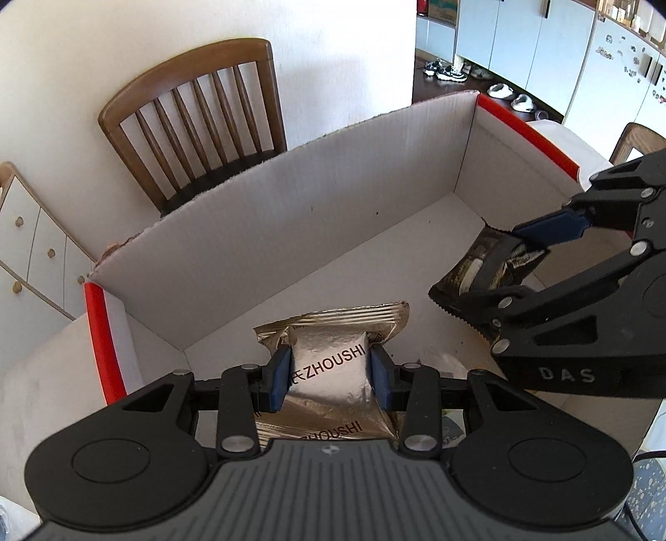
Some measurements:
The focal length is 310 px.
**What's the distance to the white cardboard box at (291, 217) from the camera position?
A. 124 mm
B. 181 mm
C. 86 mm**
B. 181 mm

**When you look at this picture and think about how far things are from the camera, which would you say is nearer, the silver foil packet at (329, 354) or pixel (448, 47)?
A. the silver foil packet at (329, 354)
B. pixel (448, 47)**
A. the silver foil packet at (329, 354)

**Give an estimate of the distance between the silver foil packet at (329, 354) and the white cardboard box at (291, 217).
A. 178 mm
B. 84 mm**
B. 84 mm

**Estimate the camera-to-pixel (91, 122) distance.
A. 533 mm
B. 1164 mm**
A. 533 mm

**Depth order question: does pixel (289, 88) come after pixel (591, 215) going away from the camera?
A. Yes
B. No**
A. Yes

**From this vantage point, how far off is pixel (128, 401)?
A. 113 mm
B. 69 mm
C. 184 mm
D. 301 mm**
B. 69 mm

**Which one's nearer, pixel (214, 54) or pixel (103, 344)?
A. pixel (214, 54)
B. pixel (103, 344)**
B. pixel (103, 344)

